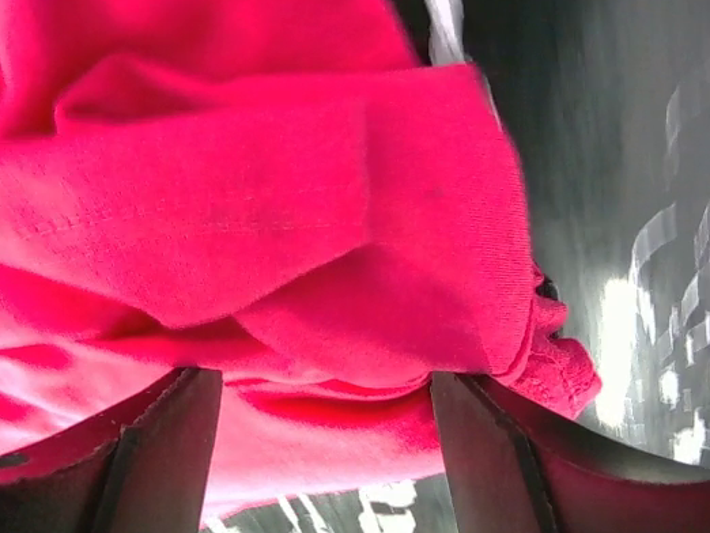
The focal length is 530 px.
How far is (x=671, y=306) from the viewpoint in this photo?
15.2 centimetres

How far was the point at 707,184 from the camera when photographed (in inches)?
5.06

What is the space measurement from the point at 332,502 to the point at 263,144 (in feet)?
0.55

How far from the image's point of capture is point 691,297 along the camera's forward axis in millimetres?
150

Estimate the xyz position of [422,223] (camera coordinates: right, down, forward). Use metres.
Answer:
(0.013, -0.008, 0.108)

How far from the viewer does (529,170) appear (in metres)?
0.13

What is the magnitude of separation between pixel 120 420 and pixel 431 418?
0.271ft

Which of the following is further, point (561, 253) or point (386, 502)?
point (386, 502)

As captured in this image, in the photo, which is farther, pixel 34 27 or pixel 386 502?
pixel 386 502

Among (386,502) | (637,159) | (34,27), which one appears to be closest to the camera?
(34,27)

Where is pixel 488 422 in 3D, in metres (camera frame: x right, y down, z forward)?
(0.024, 0.028, 0.096)

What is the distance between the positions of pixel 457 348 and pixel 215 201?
0.06 metres

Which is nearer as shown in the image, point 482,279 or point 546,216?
point 482,279

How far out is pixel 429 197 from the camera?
0.11 m

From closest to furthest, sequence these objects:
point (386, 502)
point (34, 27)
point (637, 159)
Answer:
point (34, 27) < point (637, 159) < point (386, 502)

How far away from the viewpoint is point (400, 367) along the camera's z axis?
0.397 feet

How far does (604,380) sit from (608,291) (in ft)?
0.12

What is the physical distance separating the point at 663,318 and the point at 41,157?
0.534 feet

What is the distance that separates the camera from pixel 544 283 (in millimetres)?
144

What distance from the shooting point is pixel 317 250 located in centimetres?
10.7

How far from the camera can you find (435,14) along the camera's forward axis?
0.10 m

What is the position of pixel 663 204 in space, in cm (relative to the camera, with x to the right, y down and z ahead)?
(7.4, -1.5, 13.2)

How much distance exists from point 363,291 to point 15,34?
0.280 feet
